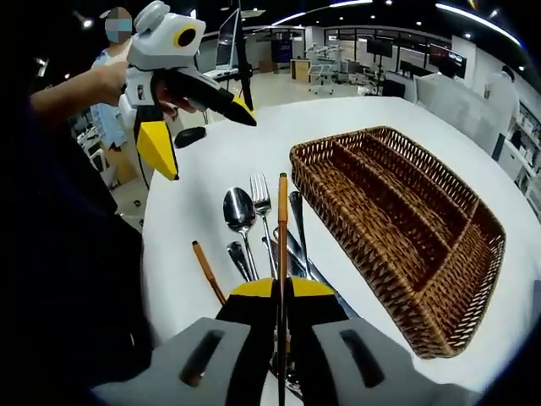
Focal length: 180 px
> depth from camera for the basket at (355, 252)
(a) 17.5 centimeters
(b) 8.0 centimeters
a
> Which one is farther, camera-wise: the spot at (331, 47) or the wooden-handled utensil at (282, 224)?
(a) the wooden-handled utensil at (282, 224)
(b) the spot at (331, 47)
b
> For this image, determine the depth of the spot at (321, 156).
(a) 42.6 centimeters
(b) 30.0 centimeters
b
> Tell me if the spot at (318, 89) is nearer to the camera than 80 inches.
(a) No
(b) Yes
a
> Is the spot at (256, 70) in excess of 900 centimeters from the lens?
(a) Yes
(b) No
b
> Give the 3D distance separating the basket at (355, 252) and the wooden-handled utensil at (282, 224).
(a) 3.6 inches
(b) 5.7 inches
a
